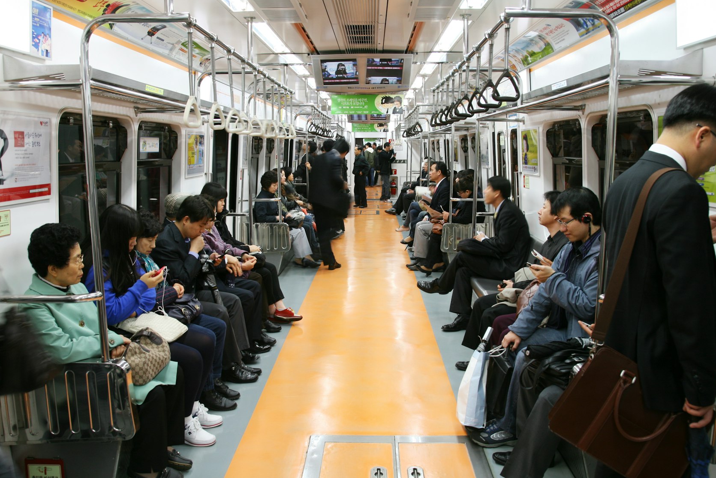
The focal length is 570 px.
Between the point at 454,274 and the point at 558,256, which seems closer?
the point at 558,256

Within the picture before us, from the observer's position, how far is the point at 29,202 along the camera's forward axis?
128 inches

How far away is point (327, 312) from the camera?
6.55 metres

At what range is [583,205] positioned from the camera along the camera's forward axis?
328cm

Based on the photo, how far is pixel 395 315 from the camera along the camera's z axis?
6.42m

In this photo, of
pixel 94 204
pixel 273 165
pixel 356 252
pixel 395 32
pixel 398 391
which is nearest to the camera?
pixel 94 204

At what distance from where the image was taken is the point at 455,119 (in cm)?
655

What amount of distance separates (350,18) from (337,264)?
3652 millimetres

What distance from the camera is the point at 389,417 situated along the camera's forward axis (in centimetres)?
393

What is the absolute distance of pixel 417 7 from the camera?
243 inches

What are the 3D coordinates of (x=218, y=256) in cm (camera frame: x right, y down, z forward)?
(-115, 14, 465)

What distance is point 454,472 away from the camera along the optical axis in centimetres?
323

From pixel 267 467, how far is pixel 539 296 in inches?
75.3

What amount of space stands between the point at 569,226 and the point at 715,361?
166 cm

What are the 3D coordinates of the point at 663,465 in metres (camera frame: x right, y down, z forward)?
(1.01, 0.75, 1.85)

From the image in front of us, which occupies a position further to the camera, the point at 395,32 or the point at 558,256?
the point at 395,32

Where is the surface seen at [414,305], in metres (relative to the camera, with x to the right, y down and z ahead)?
(0.69, 0.80, 6.82)

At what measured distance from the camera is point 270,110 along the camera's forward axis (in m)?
11.8

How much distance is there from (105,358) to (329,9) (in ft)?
16.8

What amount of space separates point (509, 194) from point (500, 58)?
7.22 feet

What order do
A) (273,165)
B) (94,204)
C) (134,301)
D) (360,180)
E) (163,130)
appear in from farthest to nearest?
1. (360,180)
2. (273,165)
3. (163,130)
4. (134,301)
5. (94,204)

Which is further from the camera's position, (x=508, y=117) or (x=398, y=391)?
(x=508, y=117)

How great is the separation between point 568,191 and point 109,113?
3.41 meters
